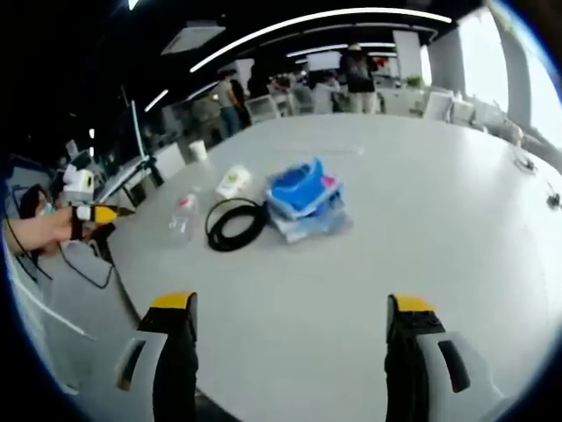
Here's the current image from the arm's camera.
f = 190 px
Input: What's the distance to point (276, 157) from the camera position? Use centimeters. Leave out the unit.
Output: 54.7
Input: Could you estimate how far point (266, 239) is from the camera? Use centimeters. Leave out the unit.
Output: 29.1
Input: Please give distance of point (276, 157) from point (267, 145). Use centimeters. Leave out the unit.
Output: 15.8
